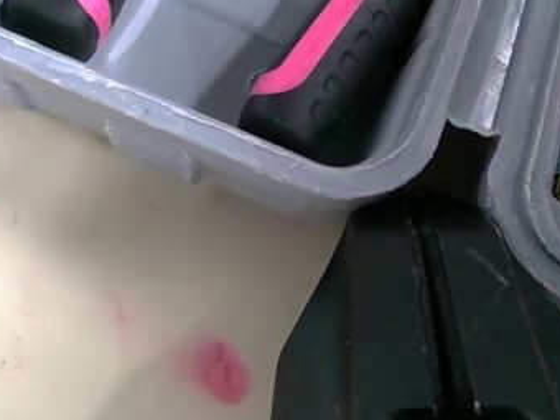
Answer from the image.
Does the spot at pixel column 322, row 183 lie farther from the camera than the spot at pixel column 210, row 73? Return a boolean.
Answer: False
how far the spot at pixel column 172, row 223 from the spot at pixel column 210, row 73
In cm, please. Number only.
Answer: 2.4
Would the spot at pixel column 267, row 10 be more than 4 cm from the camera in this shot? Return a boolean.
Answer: True
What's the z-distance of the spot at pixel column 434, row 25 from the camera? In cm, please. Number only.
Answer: 9.0
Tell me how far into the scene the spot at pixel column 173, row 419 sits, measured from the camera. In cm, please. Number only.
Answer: 8.8
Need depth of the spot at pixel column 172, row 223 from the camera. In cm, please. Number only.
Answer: 9.4
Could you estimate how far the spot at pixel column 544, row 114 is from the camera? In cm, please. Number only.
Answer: 8.6
